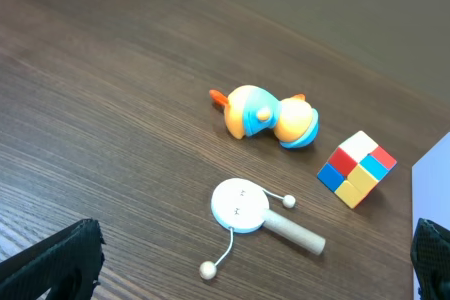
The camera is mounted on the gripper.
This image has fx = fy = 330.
| the colourful puzzle cube located at column 361, row 163 sideways correction (cm; positive means right) | 9.9 |
| remaining stroke from the gripper tips to the colourful puzzle cube located at column 361, row 163 (cm) | 19.2 |
